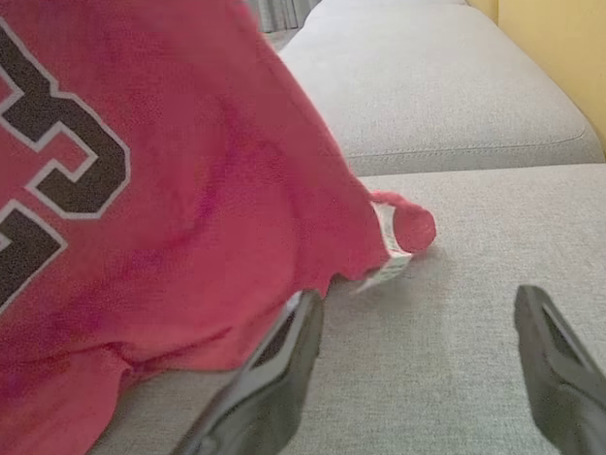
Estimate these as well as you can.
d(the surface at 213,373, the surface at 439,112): 481 millimetres.
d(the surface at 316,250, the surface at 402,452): 115 millimetres.
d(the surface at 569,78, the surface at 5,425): 828 millimetres.
